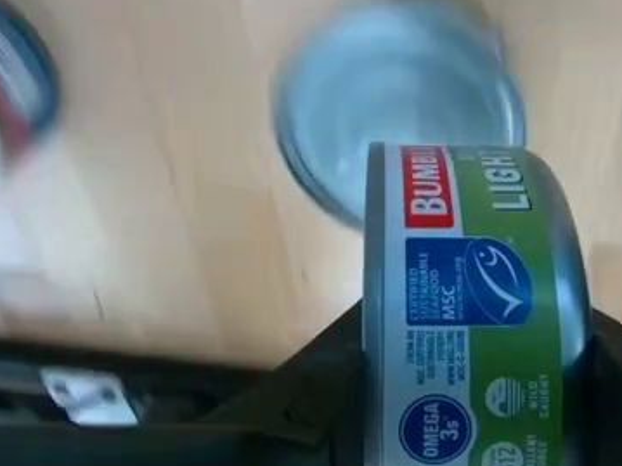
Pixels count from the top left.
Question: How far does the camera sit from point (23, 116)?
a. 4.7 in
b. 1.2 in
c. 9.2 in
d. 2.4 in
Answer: c

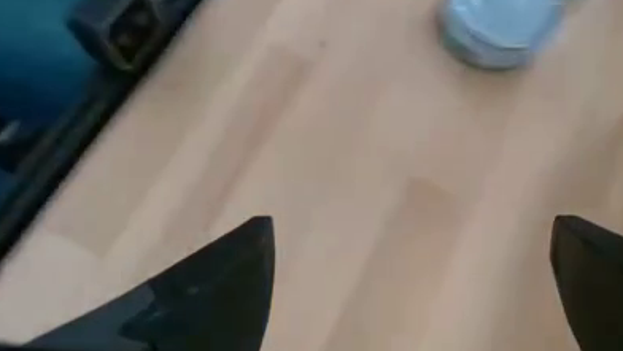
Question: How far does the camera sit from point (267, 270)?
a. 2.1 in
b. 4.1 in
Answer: b

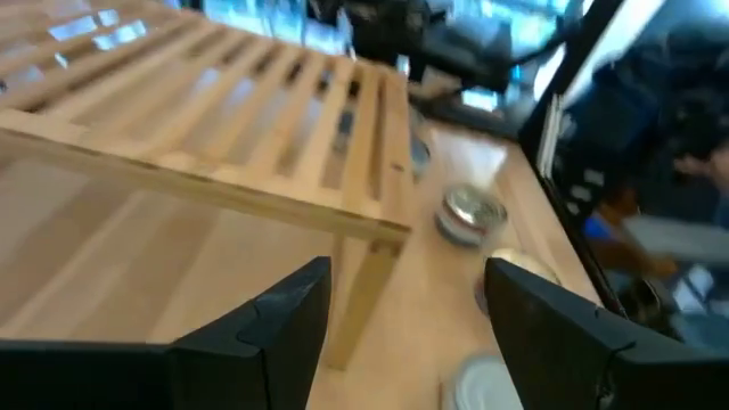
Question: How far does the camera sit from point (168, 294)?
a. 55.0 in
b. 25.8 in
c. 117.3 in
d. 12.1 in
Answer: d

